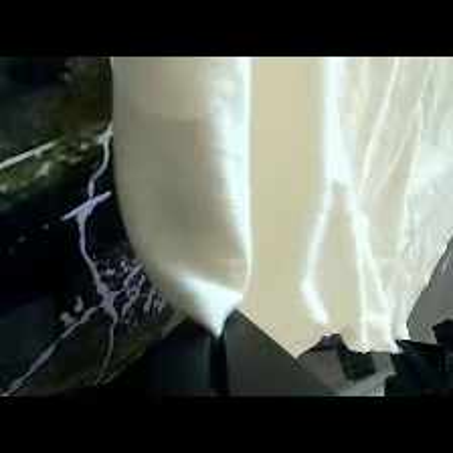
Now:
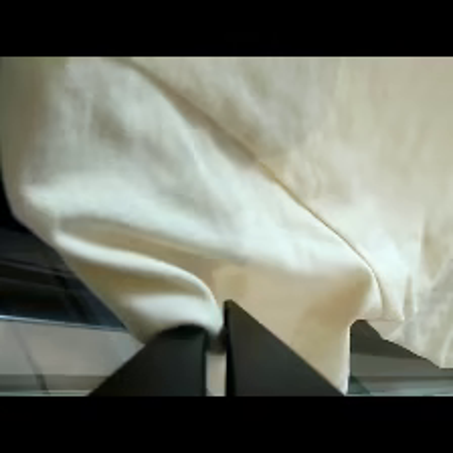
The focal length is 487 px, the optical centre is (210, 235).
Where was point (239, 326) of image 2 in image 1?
on the gripper
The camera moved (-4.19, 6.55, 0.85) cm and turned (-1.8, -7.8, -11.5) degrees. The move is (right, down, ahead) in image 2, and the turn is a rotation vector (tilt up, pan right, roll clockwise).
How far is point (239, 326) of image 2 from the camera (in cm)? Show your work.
Match in image 1: it moves with the camera, so can't triangulate
Estimated depth ≈ 13.8 cm
